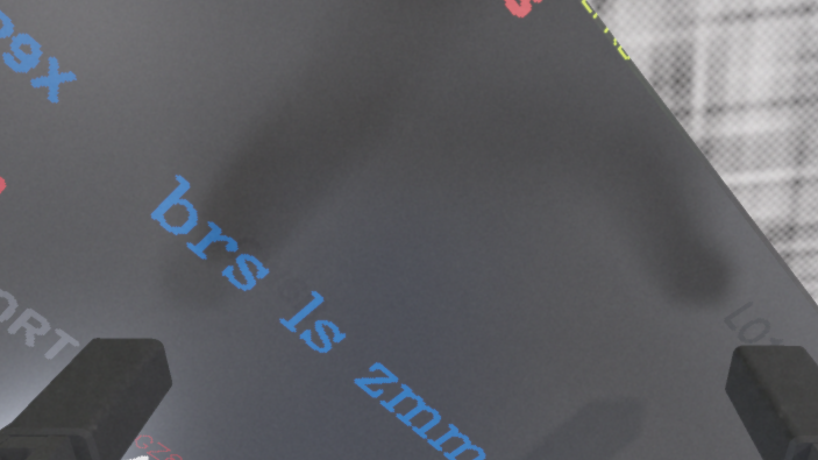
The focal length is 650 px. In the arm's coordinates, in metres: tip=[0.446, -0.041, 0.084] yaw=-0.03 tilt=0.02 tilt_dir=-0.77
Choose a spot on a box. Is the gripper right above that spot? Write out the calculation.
Box: pixel (384, 257)
Spot straight below the gripper: (451, 321)
Gap right in the picture ≈ -0.009 m
Gap up in the picture ≈ 0.011 m
Picture right, in the arm's axes = (cos(yaw), sin(yaw)) = (cos(-0.03), sin(-0.03)) = (1.000, -0.030)
Picture up, in the arm's axes = (-sin(yaw), cos(yaw)) = (0.030, 1.000)
Move = gap right × picture right + gap up × picture up = -0.009 × (1.000, -0.030) + 0.011 × (0.030, 1.000) = (-0.009, 0.011) m
New position = tip + move = (0.446, -0.041) + (-0.009, 0.011) = (0.437, -0.030) m
Length of the move = √((-0.009)² + 0.011²) = 0.014 m
Lined up (within 0.02 m)? 0.014 < 0.02, so yes
